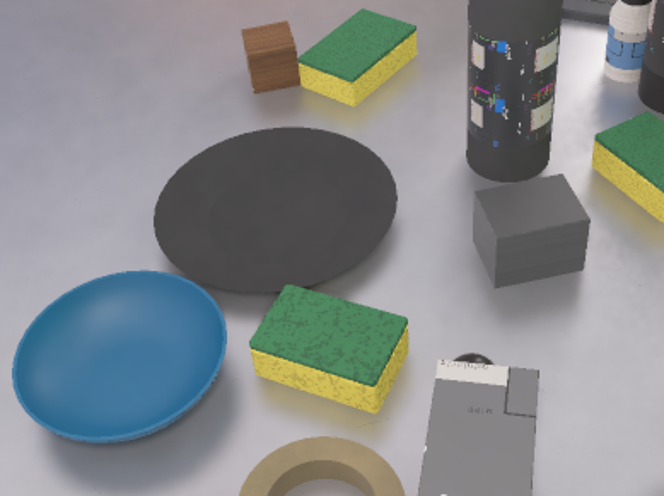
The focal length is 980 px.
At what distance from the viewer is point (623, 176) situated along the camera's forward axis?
0.872m

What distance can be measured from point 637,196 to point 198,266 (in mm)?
384

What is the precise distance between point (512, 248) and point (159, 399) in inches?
11.88

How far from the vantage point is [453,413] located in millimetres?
619

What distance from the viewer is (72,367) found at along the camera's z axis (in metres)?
0.784

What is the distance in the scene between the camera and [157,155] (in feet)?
3.220

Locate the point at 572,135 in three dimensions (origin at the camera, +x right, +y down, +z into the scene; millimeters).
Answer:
(228, -107, 947)

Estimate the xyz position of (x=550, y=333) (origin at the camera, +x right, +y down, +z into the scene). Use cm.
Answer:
(17.0, 6.6, 77.8)

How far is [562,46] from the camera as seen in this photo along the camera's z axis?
1052mm

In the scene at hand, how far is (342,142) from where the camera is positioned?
3.093 feet

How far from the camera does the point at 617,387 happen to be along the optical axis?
73.6 centimetres

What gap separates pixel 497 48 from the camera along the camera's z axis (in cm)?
81.1

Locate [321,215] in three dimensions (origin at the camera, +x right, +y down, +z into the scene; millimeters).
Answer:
(-9, -29, 891)

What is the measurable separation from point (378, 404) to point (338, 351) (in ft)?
0.158

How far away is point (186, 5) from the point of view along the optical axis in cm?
118.7

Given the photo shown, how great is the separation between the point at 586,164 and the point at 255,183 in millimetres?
306
